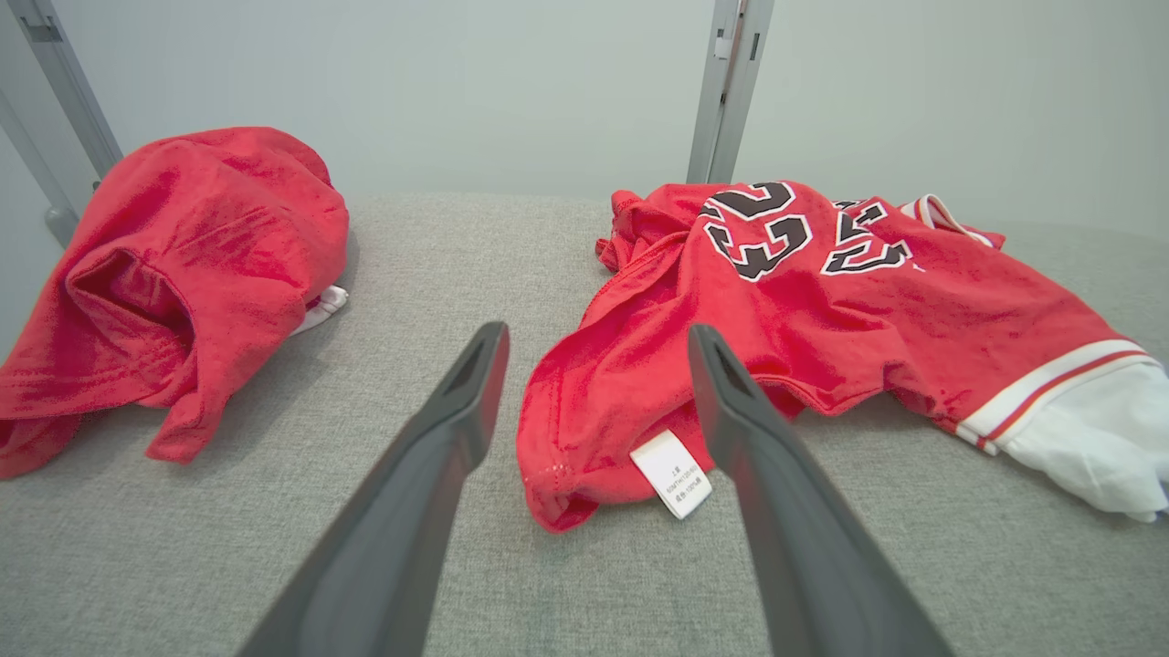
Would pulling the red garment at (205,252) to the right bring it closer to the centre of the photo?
yes

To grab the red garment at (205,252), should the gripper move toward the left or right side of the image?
left

